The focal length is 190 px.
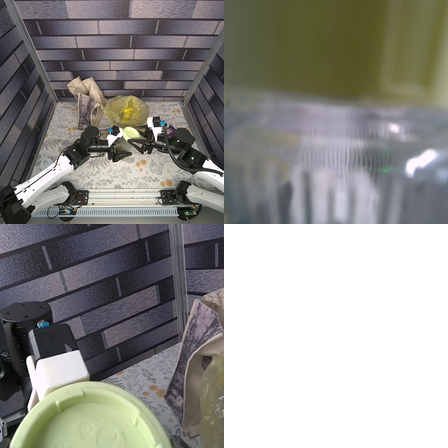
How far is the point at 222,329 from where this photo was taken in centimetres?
39.4

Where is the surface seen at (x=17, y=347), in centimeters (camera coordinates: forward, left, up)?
(20.6, 11.3, -1.3)

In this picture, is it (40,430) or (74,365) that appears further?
(74,365)

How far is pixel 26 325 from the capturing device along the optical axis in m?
0.191

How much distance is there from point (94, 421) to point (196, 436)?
508 millimetres

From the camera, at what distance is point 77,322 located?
28.27 inches

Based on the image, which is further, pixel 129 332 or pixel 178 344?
pixel 178 344

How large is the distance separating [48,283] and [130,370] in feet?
1.528

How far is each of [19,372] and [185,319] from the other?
0.847 m

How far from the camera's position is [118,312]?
2.589ft

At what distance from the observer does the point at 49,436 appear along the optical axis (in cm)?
8.4

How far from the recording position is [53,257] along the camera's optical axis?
0.616 meters

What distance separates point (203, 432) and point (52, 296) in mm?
587

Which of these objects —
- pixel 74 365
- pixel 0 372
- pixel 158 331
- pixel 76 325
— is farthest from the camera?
pixel 158 331

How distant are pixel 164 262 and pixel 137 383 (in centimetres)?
48.1

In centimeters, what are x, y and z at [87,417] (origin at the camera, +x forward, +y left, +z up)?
(9.0, 1.2, -3.8)

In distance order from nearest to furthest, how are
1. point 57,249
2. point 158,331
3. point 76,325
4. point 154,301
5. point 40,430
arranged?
point 40,430, point 57,249, point 76,325, point 154,301, point 158,331

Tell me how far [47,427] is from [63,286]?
62.7 cm

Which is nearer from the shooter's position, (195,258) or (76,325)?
(76,325)

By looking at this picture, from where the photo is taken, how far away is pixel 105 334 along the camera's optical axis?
0.791 metres

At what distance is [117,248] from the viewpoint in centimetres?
71.1

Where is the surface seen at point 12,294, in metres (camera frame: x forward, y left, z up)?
(0.589, 0.338, 0.131)

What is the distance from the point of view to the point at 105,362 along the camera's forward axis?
829 millimetres
